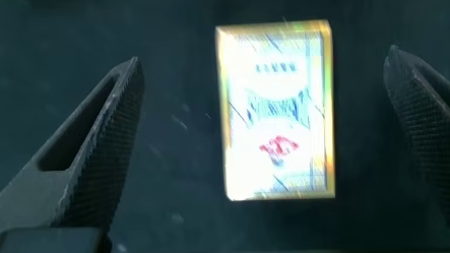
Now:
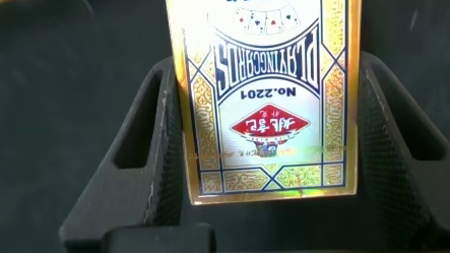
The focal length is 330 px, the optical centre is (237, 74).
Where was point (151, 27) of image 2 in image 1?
[210, 3]
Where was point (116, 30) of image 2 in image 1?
[176, 3]
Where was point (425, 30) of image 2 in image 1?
out of view
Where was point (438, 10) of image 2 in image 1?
out of view
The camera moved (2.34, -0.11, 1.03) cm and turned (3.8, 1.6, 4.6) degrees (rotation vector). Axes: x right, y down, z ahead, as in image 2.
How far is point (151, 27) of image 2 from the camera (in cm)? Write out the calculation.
Match in image 1: (210, 3)
Lens distortion: small
Corrected for the turn = (210, 3) rotated by (-3.8, -1.6, -4.6) degrees = (196, 28)
Disparity in x = 196 - 151 = 45 px
Pixels from centre = 196 - 237 = -41 px
Depth = (focal length · move right - pixels from centre · move ahead) / disparity = (330 · 2.34 - (-41) · 1.03) / 45 = (772.2 - (-42.23)) / 45 = 814.43 / 45 = 18.1 cm
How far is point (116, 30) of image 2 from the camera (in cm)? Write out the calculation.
Match in image 1: (176, 3)
Lens distortion: small
Corrected for the turn = (176, 3) rotated by (-3.8, -1.6, -4.6) degrees = (163, 31)
Disparity in x = 163 - 116 = 47 px
Pixels from centre = 163 - 237 = -74 px
Depth = (focal length · move right - pixels from centre · move ahead) / disparity = (330 · 2.34 - (-74) · 1.03) / 47 = (772.2 - (-76.22)) / 47 = 848.42 / 47 = 18.1 cm
